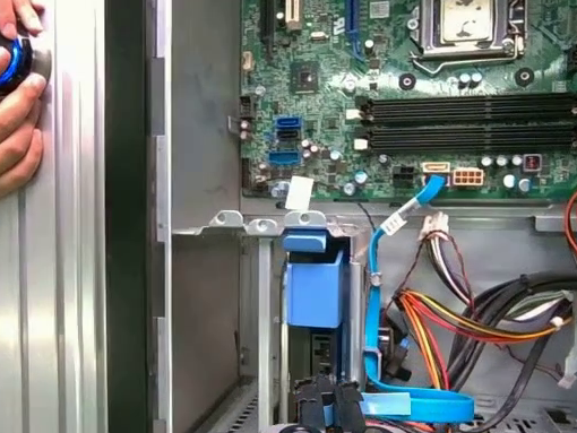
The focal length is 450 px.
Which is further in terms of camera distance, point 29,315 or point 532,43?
point 29,315

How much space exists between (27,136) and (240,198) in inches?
7.73

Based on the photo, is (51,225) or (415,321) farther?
(51,225)

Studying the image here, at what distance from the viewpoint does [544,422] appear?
290mm

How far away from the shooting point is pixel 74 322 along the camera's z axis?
391 mm

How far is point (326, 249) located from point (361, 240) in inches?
2.39

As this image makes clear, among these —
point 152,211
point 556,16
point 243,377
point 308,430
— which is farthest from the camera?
point 243,377

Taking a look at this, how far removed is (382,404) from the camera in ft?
0.526

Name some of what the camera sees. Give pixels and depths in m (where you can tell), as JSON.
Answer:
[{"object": "disk", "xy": [313, 288], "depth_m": 0.184}, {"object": "blue flat cable", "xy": [405, 401]}, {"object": "blue ring", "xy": [15, 58]}]

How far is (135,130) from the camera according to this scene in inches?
7.27

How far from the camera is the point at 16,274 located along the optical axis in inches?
16.03

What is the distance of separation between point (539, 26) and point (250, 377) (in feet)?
1.054

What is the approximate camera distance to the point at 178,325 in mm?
245

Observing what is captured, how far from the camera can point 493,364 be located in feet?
1.023

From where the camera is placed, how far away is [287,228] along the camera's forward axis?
0.617 ft

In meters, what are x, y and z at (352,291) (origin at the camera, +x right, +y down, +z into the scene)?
(0.027, 0.032, 0.191)

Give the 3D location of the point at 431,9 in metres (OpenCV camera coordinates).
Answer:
(0.097, -0.140, 0.304)

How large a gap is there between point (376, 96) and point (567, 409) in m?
0.255
